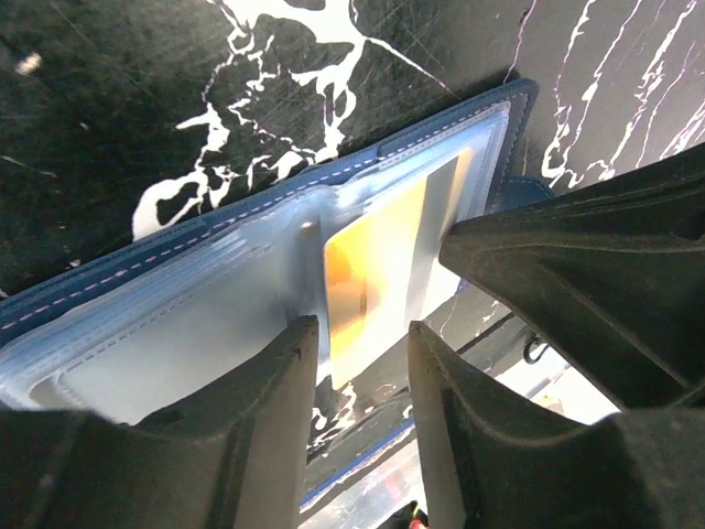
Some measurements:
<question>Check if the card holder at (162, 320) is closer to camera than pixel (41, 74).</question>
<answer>no</answer>
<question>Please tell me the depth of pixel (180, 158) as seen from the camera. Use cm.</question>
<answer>8.9 cm</answer>
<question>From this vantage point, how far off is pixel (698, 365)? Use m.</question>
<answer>0.111 m</answer>
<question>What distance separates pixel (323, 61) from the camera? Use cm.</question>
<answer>9.3 cm</answer>
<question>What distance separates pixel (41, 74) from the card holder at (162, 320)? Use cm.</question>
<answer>5.4 cm</answer>
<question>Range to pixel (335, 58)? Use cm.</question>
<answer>9.4 cm</answer>
